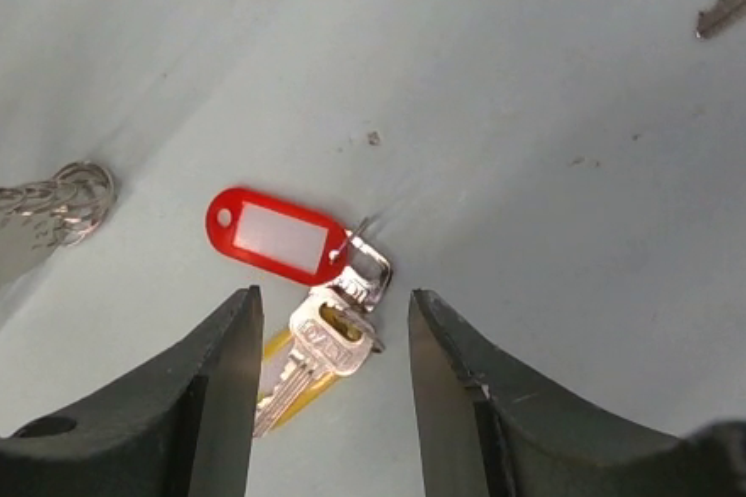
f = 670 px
Assuming the fingertips can cover 110 millimetres in a straight line, is the silver key @ (336, 333) too far for them to reach? True or false?
false

On the screen, to get to the red tag @ (278, 233), which vertical direction does the silver key @ (336, 333) need to take?
up

In image coordinates, is the end effector's position right of the red tag @ (278, 233)? True or false?
true

Toward the yellow tag @ (317, 389) in the image: is the red tag @ (278, 233) moved up or down?
down

